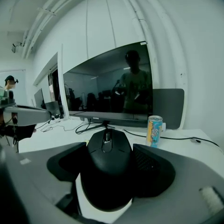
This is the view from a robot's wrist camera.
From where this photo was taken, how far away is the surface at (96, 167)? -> It's about 2.8 in away.
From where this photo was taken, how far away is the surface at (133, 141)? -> It's about 13.4 in away.
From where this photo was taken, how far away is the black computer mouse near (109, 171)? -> It's about 2.7 in away.
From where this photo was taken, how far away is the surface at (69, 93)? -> It's about 19.0 in away.
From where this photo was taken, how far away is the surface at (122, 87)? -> It's about 11.9 in away.
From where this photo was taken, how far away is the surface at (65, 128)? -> It's about 21.9 in away.
